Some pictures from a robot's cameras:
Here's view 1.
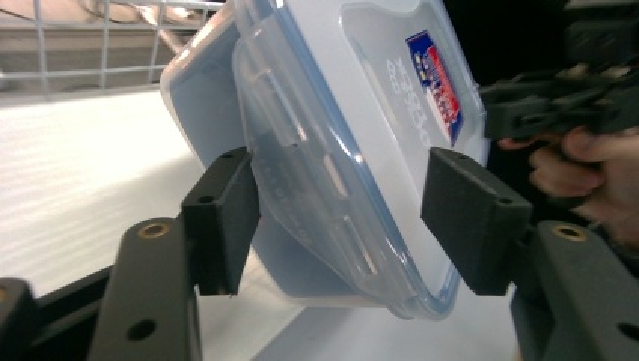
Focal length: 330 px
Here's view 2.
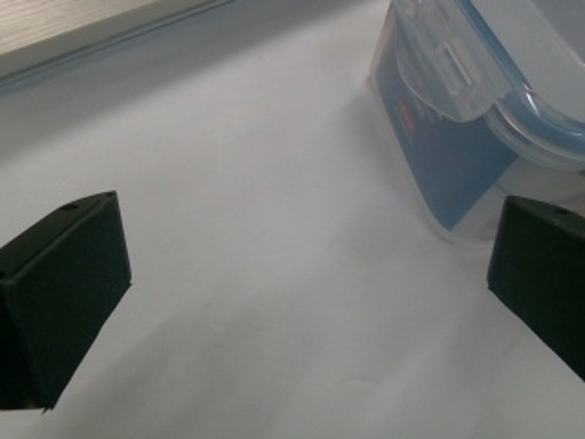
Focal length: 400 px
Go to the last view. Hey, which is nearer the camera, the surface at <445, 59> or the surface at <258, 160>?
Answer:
the surface at <445, 59>
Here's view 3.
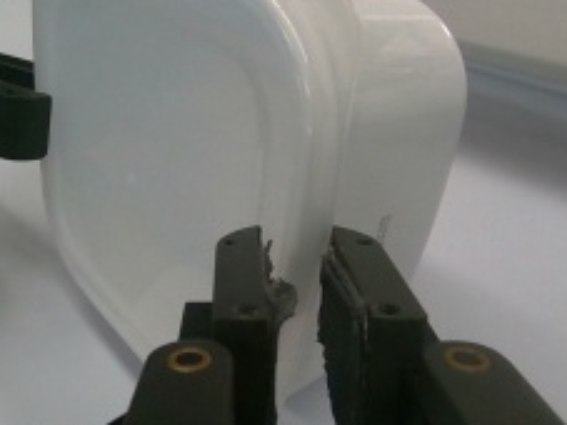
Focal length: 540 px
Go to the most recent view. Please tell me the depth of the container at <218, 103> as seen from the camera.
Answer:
0.125 m
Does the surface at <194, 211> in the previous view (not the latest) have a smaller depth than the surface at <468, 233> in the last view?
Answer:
yes
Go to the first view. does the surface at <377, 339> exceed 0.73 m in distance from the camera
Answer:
no
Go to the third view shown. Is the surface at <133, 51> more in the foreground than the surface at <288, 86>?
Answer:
no
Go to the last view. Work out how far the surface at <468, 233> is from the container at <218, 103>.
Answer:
0.113 m
